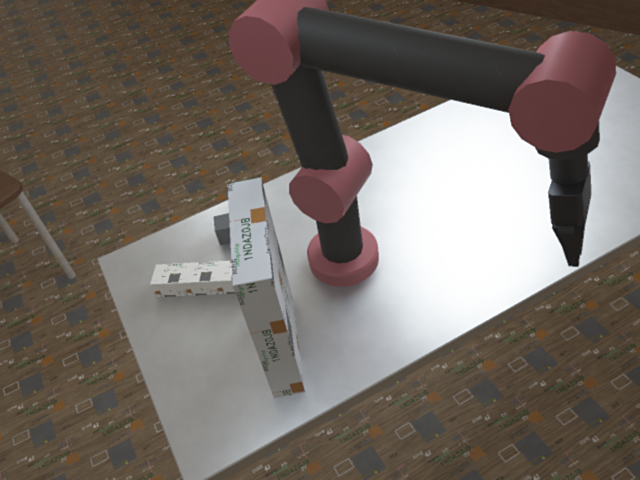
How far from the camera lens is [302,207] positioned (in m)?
1.001

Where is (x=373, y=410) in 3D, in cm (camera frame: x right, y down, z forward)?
(15.7, 50.1, 184.4)

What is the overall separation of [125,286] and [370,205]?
492 mm

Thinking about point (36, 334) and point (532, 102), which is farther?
point (36, 334)

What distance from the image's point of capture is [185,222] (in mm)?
1271

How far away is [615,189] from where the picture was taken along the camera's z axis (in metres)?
1.176

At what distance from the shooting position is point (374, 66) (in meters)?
0.774

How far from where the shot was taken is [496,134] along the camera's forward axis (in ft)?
4.368

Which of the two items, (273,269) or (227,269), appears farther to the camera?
(227,269)

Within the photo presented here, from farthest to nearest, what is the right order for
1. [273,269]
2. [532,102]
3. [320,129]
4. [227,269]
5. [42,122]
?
[42,122], [227,269], [320,129], [273,269], [532,102]

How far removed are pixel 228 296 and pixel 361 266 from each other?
24.5 cm

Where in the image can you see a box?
(192, 279)

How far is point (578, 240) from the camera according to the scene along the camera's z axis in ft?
2.686

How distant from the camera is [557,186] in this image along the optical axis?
0.792m

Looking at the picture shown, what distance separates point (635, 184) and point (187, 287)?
85.2 centimetres

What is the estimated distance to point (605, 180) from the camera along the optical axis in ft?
3.924

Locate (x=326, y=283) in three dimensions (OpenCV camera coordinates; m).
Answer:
(0.011, 0.077, 1.105)

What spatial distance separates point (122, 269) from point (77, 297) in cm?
123.0
